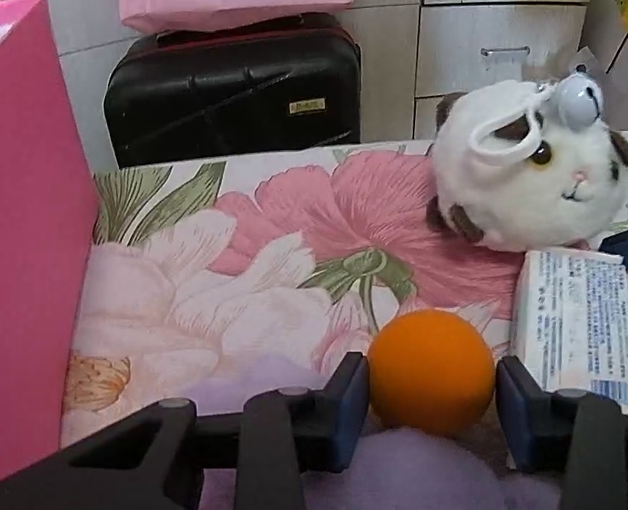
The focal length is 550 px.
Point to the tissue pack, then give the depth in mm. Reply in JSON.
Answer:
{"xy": [575, 324], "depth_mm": 168}

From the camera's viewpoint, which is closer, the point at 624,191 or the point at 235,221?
the point at 624,191

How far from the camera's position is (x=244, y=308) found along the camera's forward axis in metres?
0.21

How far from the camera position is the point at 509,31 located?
0.90 metres

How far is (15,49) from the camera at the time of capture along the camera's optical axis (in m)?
0.16

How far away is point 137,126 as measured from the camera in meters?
0.69

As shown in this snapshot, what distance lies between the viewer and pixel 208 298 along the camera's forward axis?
0.704 ft

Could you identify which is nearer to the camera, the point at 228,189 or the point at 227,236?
the point at 227,236

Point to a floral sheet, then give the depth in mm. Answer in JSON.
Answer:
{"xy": [246, 259], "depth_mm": 229}

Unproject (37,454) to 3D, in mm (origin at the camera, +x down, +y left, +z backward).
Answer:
(62, 91, -150)

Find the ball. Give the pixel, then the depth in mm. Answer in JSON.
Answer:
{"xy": [430, 371], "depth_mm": 141}

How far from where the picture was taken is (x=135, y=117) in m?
0.68

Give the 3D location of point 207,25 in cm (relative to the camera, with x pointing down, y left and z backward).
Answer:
(-30.5, 15.5, -69.0)

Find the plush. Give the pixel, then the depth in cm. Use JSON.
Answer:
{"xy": [531, 177], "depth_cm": 17.7}

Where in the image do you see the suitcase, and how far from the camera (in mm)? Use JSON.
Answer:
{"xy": [233, 95], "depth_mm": 675}

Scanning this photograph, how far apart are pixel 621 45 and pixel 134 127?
799mm

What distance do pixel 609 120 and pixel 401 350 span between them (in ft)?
3.08

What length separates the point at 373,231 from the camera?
0.777 ft

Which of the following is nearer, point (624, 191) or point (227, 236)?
point (624, 191)

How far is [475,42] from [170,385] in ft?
2.97

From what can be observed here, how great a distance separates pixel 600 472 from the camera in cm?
6.9

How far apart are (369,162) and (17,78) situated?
0.17 metres
